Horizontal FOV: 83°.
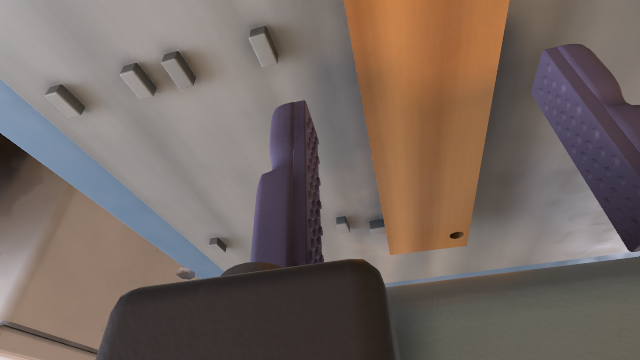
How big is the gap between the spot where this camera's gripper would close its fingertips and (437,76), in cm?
6.4

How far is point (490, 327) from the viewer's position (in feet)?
0.163

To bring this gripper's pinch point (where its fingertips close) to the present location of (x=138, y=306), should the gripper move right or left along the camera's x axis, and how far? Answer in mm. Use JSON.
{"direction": "left", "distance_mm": 18}

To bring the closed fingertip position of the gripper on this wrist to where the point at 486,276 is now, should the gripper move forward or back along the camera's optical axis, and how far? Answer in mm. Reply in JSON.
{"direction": "back", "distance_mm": 60}

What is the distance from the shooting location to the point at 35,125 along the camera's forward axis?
0.213 meters

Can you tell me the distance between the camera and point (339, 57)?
0.171 meters

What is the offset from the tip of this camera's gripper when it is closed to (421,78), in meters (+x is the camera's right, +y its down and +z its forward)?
(0.044, -0.022, 0.033)

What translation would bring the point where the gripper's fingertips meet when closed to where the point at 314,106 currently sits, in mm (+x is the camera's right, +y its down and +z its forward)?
(-1, -19, 77)

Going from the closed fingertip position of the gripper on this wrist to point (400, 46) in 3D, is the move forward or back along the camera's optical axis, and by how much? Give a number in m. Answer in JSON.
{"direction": "forward", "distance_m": 0.022}

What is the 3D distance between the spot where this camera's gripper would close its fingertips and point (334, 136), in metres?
0.096

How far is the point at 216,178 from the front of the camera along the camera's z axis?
0.241 metres

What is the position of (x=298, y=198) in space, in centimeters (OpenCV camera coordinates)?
(-0.5, 0.5, 8.9)

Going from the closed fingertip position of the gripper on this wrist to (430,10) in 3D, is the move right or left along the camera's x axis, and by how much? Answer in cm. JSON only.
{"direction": "right", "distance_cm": 4.1}

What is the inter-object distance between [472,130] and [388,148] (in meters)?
0.041

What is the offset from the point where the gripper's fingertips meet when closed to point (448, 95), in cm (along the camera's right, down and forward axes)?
(5.8, -1.7, 4.0)

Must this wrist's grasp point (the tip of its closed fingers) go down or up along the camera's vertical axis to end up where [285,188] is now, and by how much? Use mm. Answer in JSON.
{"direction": "down", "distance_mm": 22}

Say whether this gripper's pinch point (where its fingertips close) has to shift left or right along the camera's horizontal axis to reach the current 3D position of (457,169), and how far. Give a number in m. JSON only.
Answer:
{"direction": "right", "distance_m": 0.077}

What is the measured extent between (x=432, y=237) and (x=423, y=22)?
0.164 meters

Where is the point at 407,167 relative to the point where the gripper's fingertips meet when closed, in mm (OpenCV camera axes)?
(49, 13, 78)

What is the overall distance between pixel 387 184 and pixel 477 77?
0.077 m
